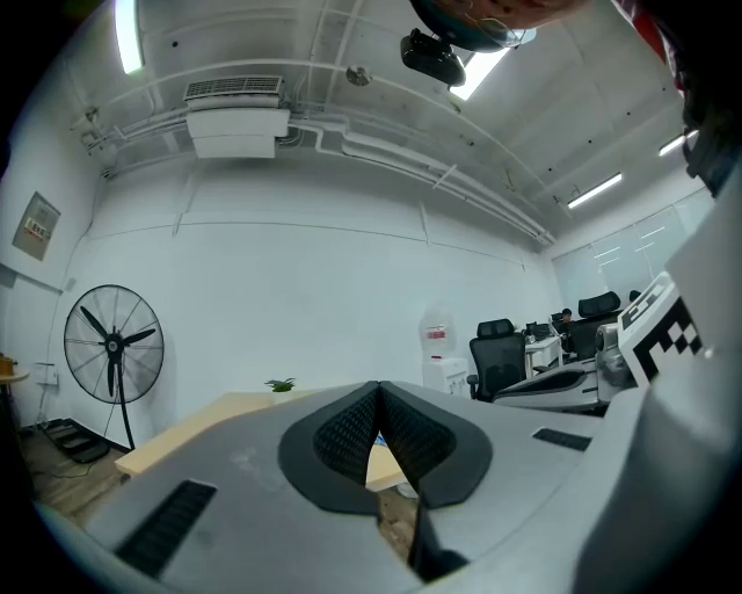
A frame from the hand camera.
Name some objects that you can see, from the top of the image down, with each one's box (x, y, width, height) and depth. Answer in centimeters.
black office chair: [467, 319, 59, 84]; 134.5 cm
green potted plant: [265, 378, 31, 14]; 77.8 cm

